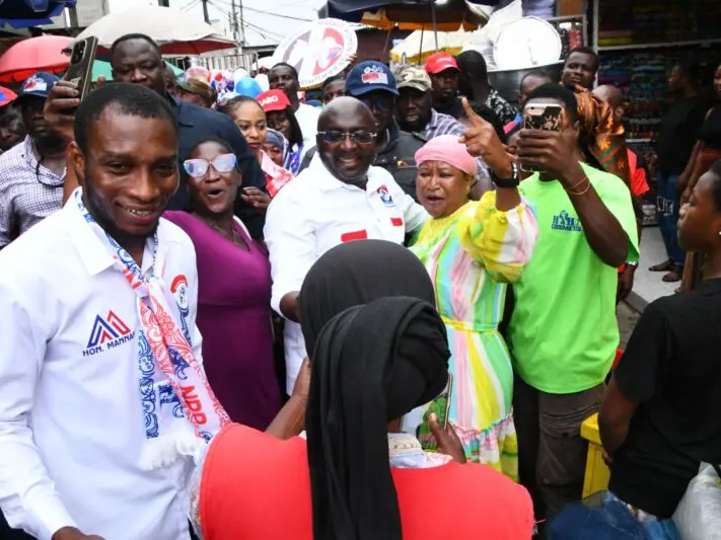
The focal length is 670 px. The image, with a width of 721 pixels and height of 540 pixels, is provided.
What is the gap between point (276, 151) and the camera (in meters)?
5.00

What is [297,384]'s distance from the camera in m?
2.05

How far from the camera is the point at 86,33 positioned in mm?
7882

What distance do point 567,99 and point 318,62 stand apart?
585 centimetres

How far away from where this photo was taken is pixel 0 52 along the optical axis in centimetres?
1108

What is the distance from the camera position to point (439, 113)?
5118 mm

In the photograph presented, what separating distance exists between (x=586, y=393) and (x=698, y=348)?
922 millimetres

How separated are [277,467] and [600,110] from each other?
9.31ft

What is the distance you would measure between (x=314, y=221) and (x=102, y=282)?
4.19 feet

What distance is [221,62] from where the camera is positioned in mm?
18712

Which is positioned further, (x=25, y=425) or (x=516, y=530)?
(x=25, y=425)

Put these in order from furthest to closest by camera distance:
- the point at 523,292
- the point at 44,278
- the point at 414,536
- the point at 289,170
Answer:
the point at 289,170
the point at 523,292
the point at 44,278
the point at 414,536

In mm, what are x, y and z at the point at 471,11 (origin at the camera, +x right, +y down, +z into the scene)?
(1657, -3879, 10143)

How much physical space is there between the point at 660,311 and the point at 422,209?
148 centimetres

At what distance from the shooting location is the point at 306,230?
113 inches

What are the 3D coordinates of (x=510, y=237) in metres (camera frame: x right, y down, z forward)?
(0.52, -0.11, 2.32)

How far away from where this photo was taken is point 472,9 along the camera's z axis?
397 inches

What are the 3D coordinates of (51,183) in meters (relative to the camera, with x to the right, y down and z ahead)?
(-1.54, -0.43, 3.33)

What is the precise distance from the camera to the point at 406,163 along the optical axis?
4151 mm

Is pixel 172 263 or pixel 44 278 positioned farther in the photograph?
pixel 172 263

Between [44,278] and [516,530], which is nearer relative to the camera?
[516,530]

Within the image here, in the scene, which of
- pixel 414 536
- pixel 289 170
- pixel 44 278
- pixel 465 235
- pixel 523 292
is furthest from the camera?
pixel 289 170

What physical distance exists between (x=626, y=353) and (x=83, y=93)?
6.63 feet
